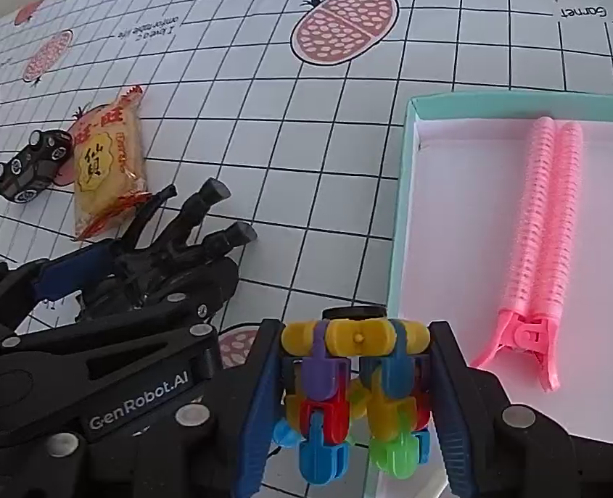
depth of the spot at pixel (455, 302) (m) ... 0.170
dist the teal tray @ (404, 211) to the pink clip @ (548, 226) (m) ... 0.055
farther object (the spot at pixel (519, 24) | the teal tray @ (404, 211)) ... spot at pixel (519, 24)
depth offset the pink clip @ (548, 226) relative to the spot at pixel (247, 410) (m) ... 0.061
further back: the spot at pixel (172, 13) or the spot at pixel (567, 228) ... spot at pixel (172, 13)
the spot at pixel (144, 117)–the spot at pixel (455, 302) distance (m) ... 0.227
